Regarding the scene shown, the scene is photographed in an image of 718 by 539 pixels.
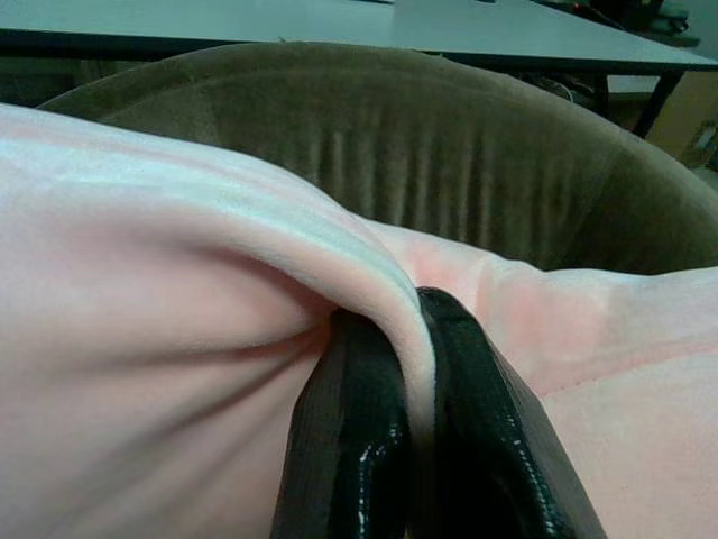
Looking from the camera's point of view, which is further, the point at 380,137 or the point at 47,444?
the point at 380,137

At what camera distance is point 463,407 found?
2.38 inches

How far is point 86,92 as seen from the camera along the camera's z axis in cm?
43.9

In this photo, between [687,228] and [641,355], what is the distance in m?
0.45

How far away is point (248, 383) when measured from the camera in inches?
3.52

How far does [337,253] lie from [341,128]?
45.6 cm

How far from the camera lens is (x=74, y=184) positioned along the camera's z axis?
0.07 m

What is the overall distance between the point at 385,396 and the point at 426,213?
475mm

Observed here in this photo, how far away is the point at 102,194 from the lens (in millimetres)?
68

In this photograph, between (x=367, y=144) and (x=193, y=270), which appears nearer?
(x=193, y=270)

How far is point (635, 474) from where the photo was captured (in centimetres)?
8.8

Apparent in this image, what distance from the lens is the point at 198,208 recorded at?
0.221 feet

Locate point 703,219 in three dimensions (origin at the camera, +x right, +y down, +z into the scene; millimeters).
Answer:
(354, -47, 464)

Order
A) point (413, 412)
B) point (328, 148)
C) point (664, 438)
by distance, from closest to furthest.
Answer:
1. point (413, 412)
2. point (664, 438)
3. point (328, 148)

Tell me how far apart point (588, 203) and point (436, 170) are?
0.563ft

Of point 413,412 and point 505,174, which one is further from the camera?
point 505,174

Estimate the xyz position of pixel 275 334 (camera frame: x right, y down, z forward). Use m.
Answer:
(-0.015, 0.012, 0.081)

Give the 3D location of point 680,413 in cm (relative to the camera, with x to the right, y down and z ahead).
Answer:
(6.7, 3.1, 9.4)

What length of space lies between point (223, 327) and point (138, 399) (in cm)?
2.0

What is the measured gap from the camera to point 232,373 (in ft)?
0.28

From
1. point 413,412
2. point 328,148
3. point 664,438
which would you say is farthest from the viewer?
point 328,148

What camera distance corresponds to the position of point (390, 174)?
512mm

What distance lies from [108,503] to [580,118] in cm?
58.4
